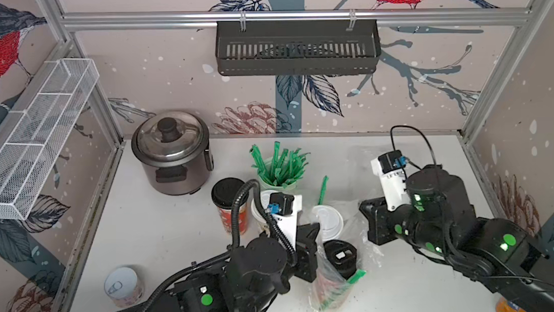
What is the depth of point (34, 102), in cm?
80.7
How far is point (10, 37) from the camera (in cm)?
81.0
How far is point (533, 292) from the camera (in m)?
0.428
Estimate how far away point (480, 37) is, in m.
1.003
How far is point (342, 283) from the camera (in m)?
0.665
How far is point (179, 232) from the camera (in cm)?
101.2
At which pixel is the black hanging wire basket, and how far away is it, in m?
(304, 47), 1.081 m
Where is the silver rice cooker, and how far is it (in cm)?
(173, 154), 93.9 cm
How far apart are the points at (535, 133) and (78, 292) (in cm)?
120.9
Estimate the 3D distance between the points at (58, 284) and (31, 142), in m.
0.398
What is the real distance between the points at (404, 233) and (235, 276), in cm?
26.8
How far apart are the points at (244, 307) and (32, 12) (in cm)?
85.4
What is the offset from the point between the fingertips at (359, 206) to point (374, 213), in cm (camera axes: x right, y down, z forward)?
-0.2, -0.2, -11.1
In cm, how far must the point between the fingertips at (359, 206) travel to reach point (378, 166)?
11.7
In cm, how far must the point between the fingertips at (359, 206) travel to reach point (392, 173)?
13.5
